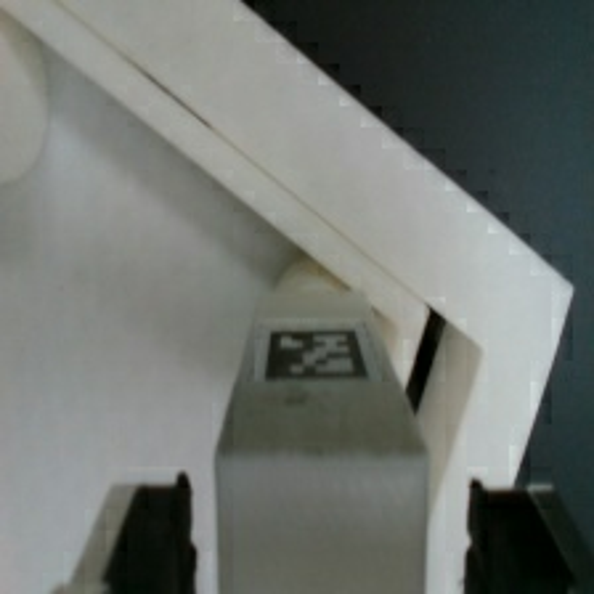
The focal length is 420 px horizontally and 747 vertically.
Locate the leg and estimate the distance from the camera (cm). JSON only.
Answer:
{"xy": [322, 425], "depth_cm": 7.2}

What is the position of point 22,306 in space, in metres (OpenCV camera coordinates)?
(-0.100, 0.003, 0.151)

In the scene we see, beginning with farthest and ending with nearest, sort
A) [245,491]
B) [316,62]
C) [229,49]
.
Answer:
[316,62] > [229,49] > [245,491]

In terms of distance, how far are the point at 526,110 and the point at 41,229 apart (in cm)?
17.0

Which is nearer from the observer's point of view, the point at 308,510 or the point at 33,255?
the point at 308,510

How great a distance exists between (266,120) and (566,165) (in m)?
0.105

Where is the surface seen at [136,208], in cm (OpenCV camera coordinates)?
(-5.8, -1.7, 14.7)

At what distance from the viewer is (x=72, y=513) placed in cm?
16.0

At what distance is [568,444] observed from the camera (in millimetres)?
156

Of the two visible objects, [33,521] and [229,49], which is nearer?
[229,49]

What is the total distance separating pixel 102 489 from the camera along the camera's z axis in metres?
0.159

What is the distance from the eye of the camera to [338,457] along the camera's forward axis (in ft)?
0.217

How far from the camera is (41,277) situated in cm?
15.0

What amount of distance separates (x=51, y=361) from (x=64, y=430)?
1.5cm

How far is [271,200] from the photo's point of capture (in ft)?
0.394

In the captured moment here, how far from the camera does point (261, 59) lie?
11.5cm

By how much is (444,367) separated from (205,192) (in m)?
0.087

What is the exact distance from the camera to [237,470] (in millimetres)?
66
